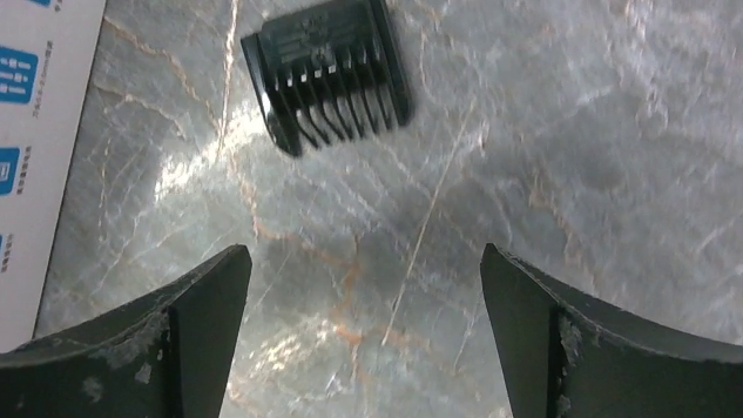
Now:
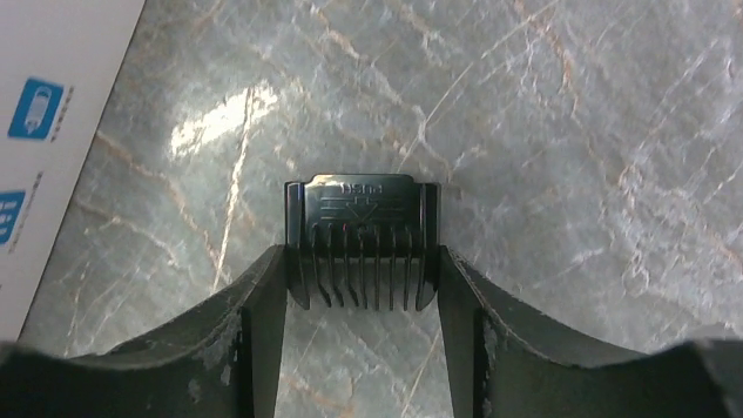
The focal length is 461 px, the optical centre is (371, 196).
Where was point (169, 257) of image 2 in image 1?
[177, 129]
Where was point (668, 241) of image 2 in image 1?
[689, 73]
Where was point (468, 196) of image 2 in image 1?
[459, 43]
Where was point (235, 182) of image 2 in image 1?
[229, 51]
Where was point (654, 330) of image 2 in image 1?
[677, 173]
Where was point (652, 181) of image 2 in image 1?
[665, 6]
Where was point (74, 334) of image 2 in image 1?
[104, 205]
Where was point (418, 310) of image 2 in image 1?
on the gripper
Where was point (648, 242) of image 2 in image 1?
[664, 76]
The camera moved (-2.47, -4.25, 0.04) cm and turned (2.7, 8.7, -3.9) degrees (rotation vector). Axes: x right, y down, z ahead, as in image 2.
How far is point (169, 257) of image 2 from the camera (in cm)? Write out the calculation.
Match in image 1: (177, 129)
Lens distortion: small
With the camera's turn undone = (177, 129) rotated by (-2.7, -8.7, 3.9) degrees = (95, 130)
Shift in y = 130 - 257 = -127 px
Pixels from centre = 130 - 196 = -66 px
Depth = (focal length * move down - pixels from centre * move ahead) / shift = (461 * (-4.25) - (-66) * 0.04) / (-127) = (-1959.25 - (-2.64)) / (-127) = -1956.61 / (-127) = 15.4 cm
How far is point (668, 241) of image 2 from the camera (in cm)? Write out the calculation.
Match in image 1: (689, 73)
Lens distortion: small
With the camera's turn undone = (689, 73) rotated by (-2.7, -8.7, 3.9) degrees = (598, 123)
Shift in y = 123 - 241 = -118 px
Pixels from centre = 123 - 196 = -73 px
Depth = (focal length * move down - pixels from centre * move ahead) / shift = (461 * (-4.25) - (-73) * 0.04) / (-118) = (-1959.25 - (-2.92)) / (-118) = -1956.33 / (-118) = 16.6 cm
